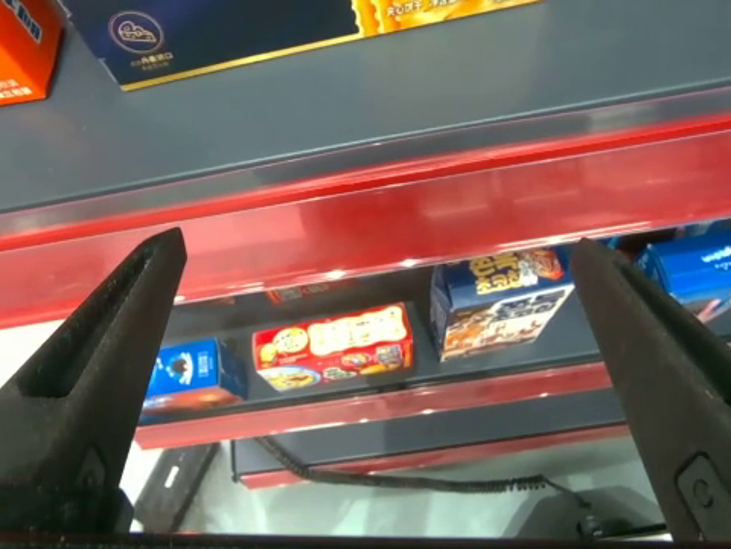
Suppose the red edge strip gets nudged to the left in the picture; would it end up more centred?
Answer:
yes
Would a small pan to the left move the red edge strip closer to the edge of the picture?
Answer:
yes
